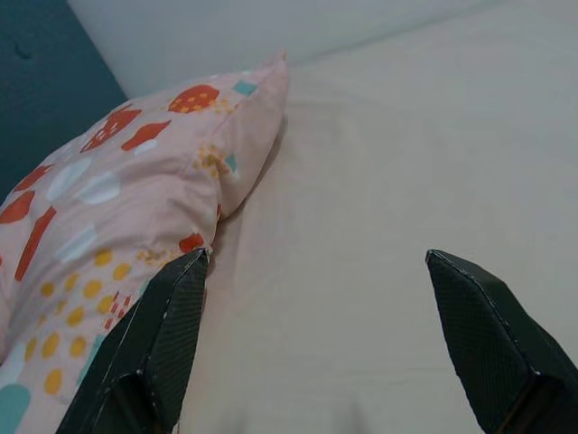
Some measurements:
Q1. Pick the nearer of the surface at (265, 105) and the surface at (240, 379).
A1. The surface at (240, 379).

Q2. Compute the depth of the surface at (70, 382) in camera coordinates. Use mm.
A2. Around 230 millimeters.

Q3. How much more remote from the camera is the surface at (387, 353) than the surface at (553, 353)? Use mm.
A3. Around 197 millimeters.

Q4. Could you estimate how far the surface at (115, 305) is from the camera? Use mm.
A4. Around 271 millimeters.

Q5. From this vantage point, how far off is the surface at (175, 233)? Use mm.
A5. Around 340 millimeters.

